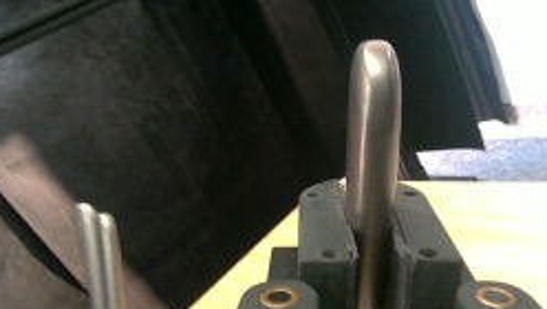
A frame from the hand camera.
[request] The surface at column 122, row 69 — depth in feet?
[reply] 4.2
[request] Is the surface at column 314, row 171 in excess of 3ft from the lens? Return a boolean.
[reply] True
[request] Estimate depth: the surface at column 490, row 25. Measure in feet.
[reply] 5.9
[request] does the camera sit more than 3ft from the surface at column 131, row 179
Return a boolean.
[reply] True
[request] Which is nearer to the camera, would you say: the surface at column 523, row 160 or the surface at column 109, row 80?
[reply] surface at column 109, row 80
